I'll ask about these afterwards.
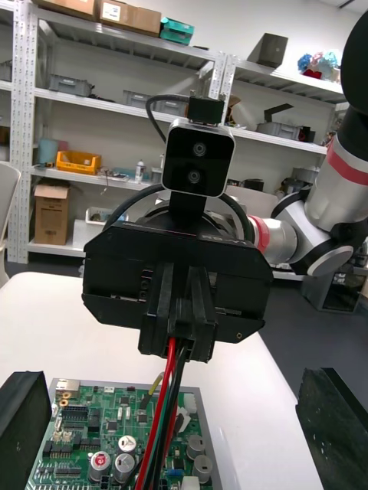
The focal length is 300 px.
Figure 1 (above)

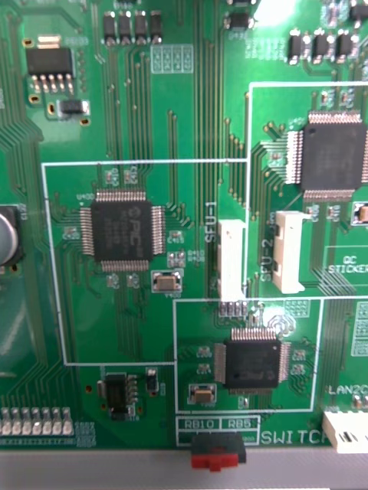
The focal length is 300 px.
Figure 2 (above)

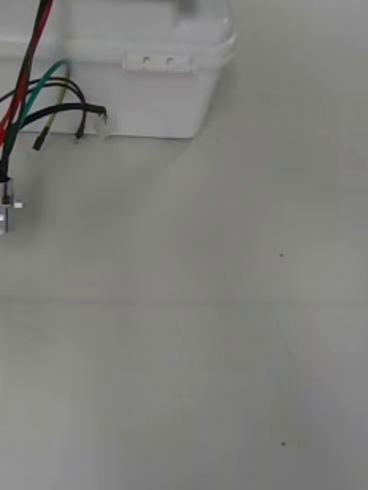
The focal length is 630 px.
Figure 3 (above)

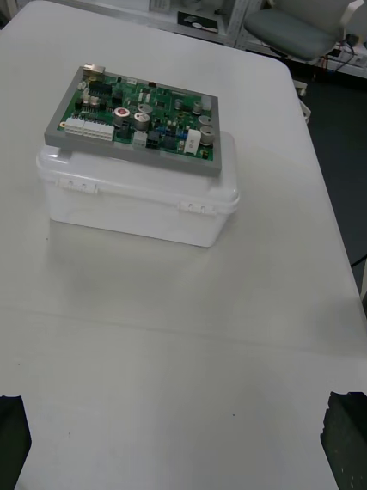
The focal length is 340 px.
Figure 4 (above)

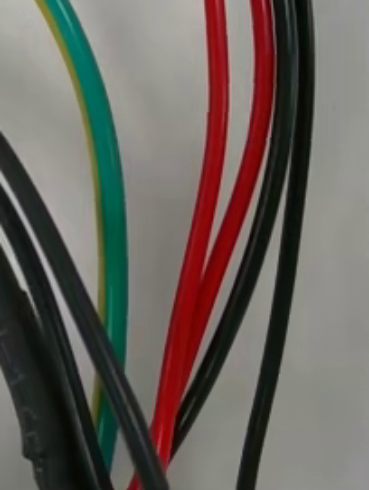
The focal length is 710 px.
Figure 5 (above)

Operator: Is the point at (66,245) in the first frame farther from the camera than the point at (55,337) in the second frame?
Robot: yes
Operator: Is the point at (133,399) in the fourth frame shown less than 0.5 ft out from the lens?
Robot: no
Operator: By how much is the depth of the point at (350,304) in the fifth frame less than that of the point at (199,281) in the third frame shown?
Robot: 1.0 ft
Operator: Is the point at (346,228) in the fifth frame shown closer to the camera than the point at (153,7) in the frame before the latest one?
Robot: yes
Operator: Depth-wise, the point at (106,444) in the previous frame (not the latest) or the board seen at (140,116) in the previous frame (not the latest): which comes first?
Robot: the point at (106,444) in the previous frame (not the latest)
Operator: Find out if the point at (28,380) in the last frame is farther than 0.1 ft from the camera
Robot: yes
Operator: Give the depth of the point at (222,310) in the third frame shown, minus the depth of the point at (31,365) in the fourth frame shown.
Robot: 0.2 ft
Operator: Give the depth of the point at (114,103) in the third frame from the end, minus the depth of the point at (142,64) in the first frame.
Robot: -7.5 ft
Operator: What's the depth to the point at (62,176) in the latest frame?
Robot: 0.4 ft
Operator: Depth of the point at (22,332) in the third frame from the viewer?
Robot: 1.2 ft
